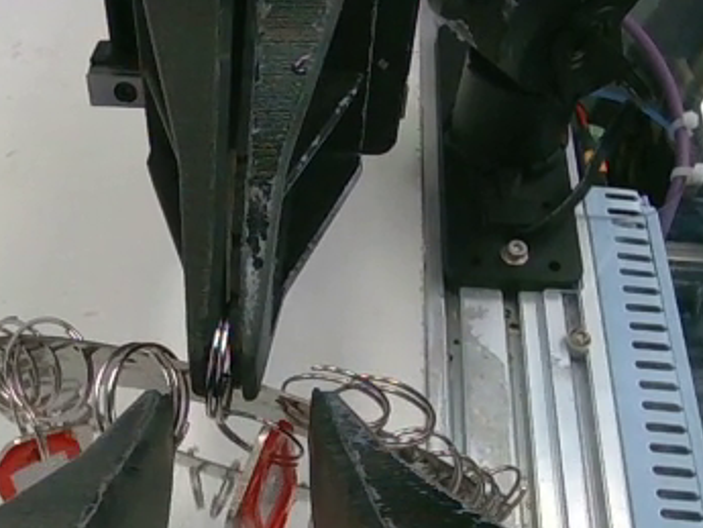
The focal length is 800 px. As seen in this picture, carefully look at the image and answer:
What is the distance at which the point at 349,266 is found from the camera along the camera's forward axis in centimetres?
42.5

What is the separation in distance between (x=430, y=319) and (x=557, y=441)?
0.275ft

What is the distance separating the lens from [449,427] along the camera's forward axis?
0.380 m

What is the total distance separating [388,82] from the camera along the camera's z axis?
7.43 inches

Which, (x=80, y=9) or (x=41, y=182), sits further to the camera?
(x=80, y=9)

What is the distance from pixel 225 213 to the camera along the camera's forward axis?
0.464 ft

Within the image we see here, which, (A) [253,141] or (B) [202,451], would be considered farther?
(B) [202,451]

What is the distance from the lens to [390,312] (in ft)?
1.347

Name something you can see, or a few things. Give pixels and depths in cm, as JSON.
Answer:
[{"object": "red-headed key", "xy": [267, 494], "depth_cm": 17.7}]

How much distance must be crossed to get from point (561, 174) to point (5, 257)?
1.008ft

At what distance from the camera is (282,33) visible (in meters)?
0.140

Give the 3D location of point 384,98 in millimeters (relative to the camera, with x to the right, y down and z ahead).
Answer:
(7, -38, 191)

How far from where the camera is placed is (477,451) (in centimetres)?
37.4

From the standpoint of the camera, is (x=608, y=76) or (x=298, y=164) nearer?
(x=298, y=164)

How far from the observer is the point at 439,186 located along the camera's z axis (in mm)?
458

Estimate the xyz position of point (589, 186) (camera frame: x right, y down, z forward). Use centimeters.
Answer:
(12.3, -4.0, 44.0)

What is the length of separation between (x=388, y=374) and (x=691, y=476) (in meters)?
0.142

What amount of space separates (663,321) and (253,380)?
13.01 inches
